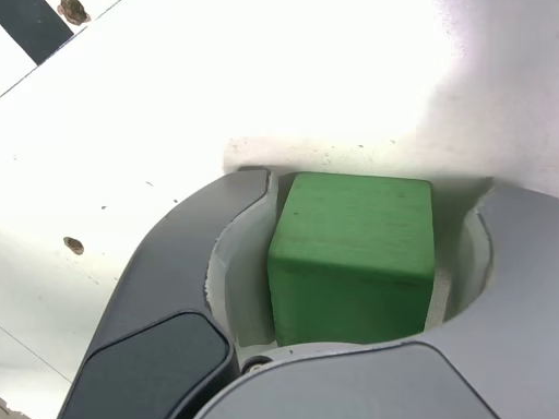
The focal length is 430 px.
**Estimate the camera's range to the surface at x=345, y=262. Roughly is fine.**
0.10 m

**i need the depth for the surface at x=380, y=81
Roughly is fine.**
0.11 m

**Find the distance between the surface at x=427, y=180 and the surface at x=61, y=307. Roughly is fine.**
0.20 m

**In this picture, how far from the camera is the surface at x=417, y=76? Roughly is fine.**
0.11 m

**Measure the straight-line distance from the surface at x=345, y=262 to the surface at x=380, y=81. Roughly is fine.**
0.05 m

**Please determine how far apart the surface at x=78, y=178 and the surface at x=417, y=76 are. Roughly is fine.**
0.12 m

**how about the surface at x=61, y=307, is it farther than 0.4 m from the camera**
no

